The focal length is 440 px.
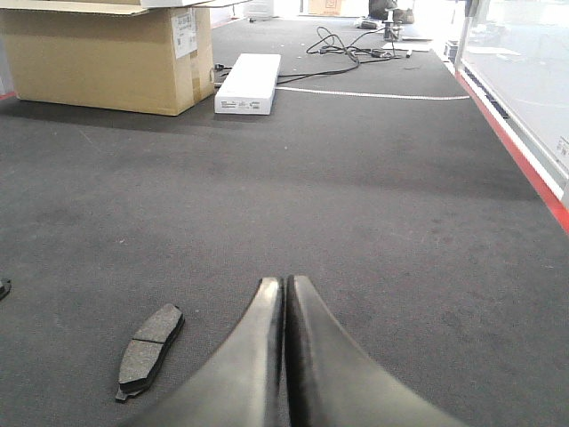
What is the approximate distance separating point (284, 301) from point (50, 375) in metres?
0.386

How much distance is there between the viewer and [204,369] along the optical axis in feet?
0.246

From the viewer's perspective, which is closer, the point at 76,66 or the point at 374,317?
the point at 374,317

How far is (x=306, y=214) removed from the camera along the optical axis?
2.179ft

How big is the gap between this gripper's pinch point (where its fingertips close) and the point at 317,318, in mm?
28

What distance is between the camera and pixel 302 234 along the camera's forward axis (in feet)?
2.013

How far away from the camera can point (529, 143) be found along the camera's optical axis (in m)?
0.925

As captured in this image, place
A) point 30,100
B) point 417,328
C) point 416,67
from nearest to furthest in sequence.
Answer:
1. point 417,328
2. point 30,100
3. point 416,67

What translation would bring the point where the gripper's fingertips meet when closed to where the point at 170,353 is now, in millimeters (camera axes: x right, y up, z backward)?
(-108, -118, -303)

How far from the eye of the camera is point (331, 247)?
0.586 m

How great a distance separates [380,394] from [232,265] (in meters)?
0.490

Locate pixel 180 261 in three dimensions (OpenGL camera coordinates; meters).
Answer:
(-0.129, -0.079, -0.552)

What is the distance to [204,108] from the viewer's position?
1.140m

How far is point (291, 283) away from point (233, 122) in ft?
3.167

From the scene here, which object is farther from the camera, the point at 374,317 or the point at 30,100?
the point at 30,100

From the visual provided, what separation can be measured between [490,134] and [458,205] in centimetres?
38.4

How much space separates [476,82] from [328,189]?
0.981m

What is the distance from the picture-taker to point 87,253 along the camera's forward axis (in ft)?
1.854

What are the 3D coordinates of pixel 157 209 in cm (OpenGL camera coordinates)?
(-18.9, -1.6, -66.8)

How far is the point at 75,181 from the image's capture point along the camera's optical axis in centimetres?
74.6

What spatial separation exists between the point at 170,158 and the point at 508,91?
864 millimetres

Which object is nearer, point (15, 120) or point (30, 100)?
point (15, 120)

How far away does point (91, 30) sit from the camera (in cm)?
101.4

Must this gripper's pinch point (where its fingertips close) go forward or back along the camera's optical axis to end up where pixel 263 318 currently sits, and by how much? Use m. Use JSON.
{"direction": "back", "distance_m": 0.027}

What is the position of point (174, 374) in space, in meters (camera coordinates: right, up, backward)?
(-0.098, -0.159, -0.403)

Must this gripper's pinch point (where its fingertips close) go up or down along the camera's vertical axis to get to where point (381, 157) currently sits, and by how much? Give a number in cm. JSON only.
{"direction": "up", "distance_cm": 11.4}

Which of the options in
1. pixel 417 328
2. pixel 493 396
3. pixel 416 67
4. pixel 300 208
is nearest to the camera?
pixel 493 396
